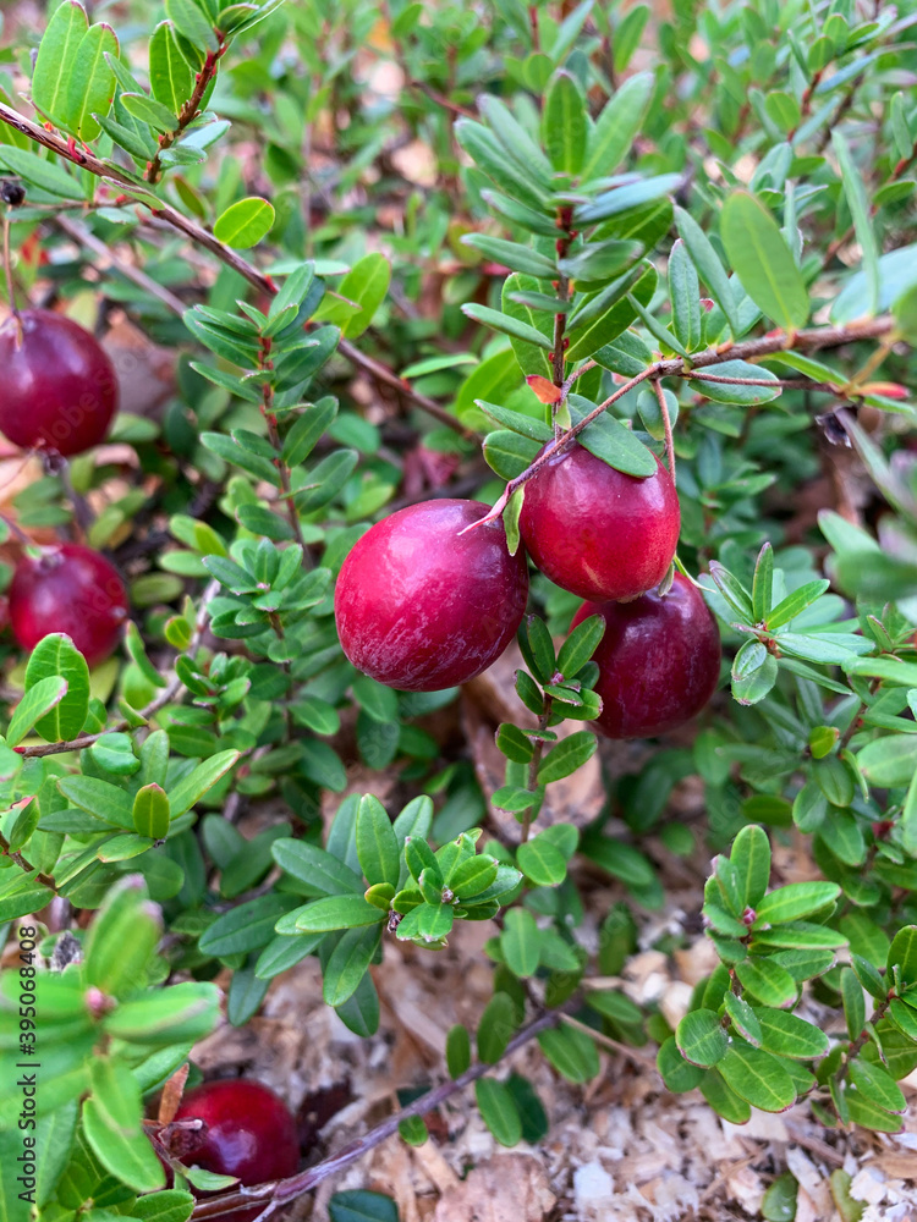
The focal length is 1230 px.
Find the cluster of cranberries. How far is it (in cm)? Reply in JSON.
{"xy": [482, 590], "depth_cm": 11.6}
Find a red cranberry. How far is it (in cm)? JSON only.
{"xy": [429, 595], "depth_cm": 11.5}
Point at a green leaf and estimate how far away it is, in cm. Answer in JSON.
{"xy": [858, 219], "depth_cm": 10.0}
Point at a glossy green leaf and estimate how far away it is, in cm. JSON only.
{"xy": [763, 260], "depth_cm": 10.1}
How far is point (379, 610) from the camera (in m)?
0.118
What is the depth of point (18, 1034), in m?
0.095
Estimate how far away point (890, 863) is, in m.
0.144
